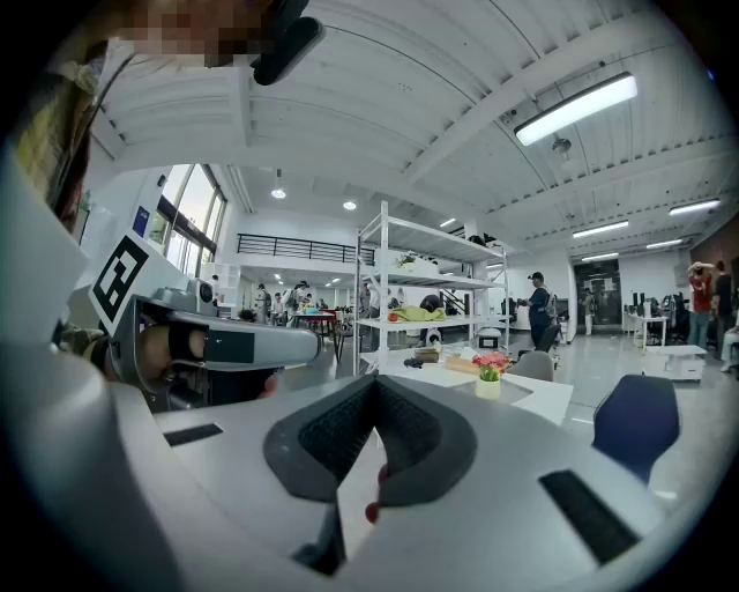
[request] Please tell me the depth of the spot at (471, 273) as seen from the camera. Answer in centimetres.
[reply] I'd say 270.0cm.
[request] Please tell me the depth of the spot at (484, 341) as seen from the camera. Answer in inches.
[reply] Maybe 74.4in.
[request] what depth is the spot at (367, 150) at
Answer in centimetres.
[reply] The depth is 175.3cm.
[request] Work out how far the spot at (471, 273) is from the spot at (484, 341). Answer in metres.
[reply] ~1.258m
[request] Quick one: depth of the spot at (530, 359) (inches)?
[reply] Maybe 42.2in.
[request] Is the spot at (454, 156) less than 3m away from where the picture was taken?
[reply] Yes
